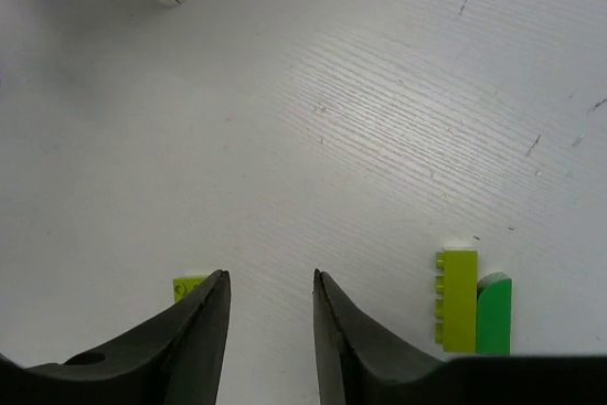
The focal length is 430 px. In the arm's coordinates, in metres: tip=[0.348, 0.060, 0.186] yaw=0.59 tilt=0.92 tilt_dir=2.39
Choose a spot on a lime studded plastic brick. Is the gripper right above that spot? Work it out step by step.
Lime studded plastic brick: pixel (457, 286)
Going straight down, the gripper lands at: (349, 256)
Error right in the picture: about 0.071 m
Error up in the picture: about -0.016 m
Picture right, in the arm's axes = (cos(yaw), sin(yaw)) = (cos(0.59), sin(0.59)) = (0.831, 0.556)
Picture up, in the arm's axes = (-sin(yaw), cos(yaw)) = (-0.556, 0.831)
Move = error right * picture right + error up * picture up = 0.071 * (0.831, 0.556) + (-0.016) * (-0.556, 0.831) = (0.068, 0.026) m
New position = tip + move = (0.348, 0.060) + (0.068, 0.026) = (0.416, 0.086) m
Length of the move = sqrt(0.068^2 + 0.026^2) = 0.073 m
Lined up (within 0.02 m)? 0.073 >= 0.02, so no
